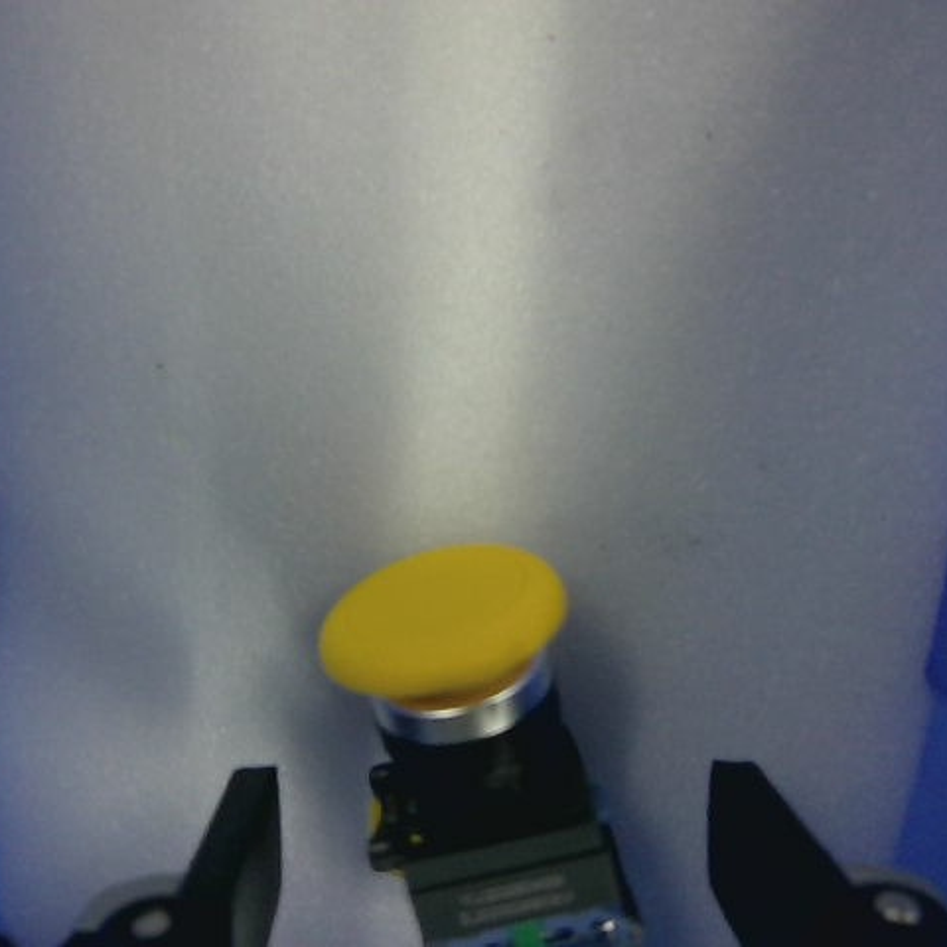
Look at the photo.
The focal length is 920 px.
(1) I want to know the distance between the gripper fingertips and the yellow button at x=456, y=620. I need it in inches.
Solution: Approximately 1.5 inches.
